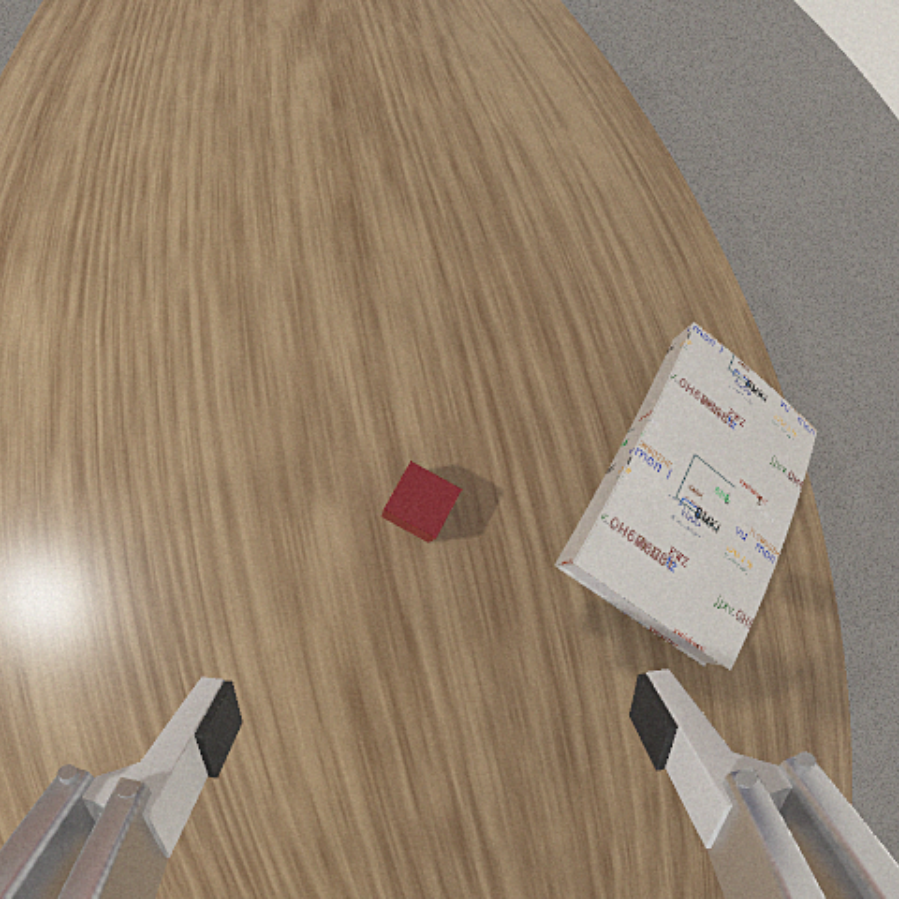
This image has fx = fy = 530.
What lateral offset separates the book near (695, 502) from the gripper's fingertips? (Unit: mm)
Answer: right by 156 mm
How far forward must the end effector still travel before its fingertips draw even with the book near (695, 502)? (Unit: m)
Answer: 0.170 m
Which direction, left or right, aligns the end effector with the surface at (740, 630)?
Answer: right
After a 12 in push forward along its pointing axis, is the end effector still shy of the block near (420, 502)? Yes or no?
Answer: no
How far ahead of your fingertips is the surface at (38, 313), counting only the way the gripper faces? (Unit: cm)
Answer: 20.0 cm
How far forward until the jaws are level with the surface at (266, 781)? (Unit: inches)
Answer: 3.8 in
